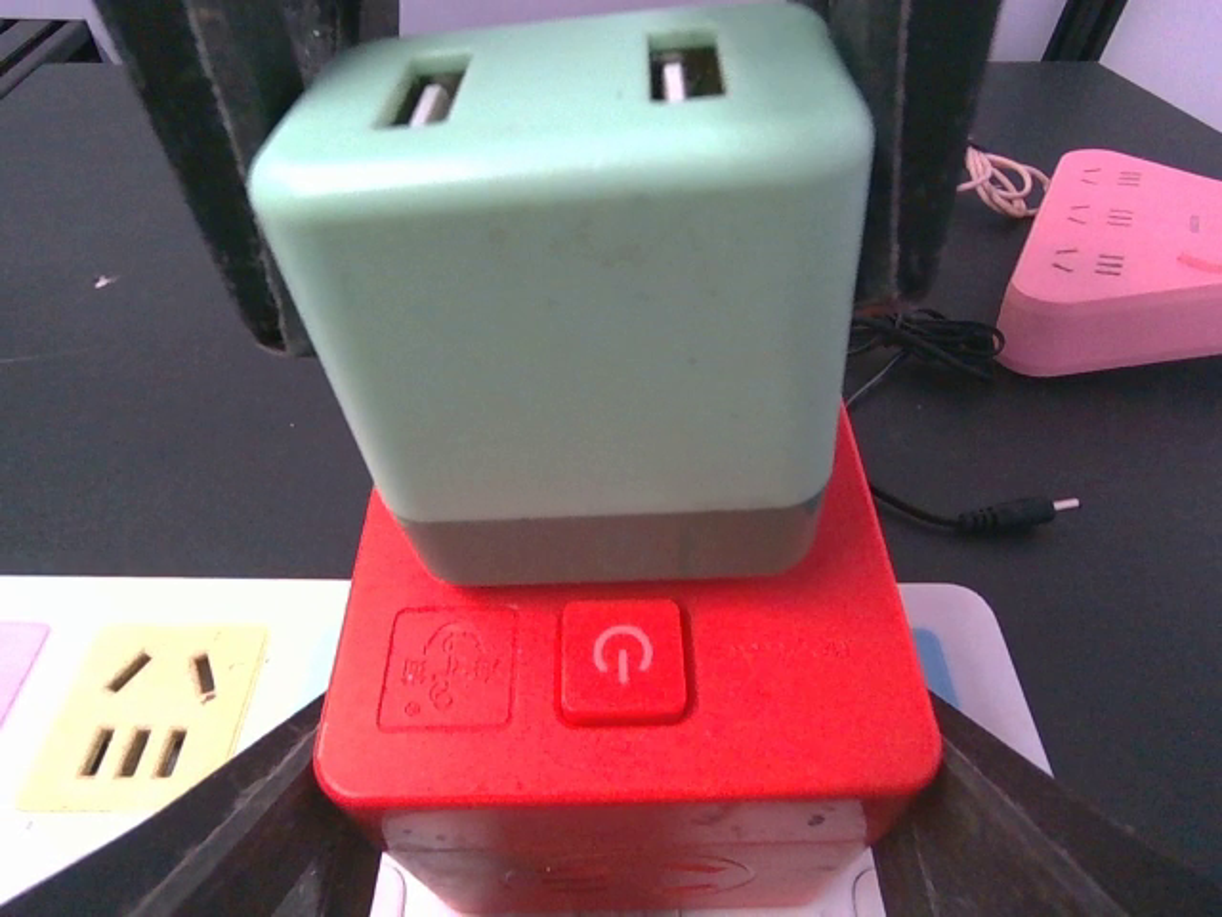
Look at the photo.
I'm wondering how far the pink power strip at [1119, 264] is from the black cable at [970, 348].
2.4 inches
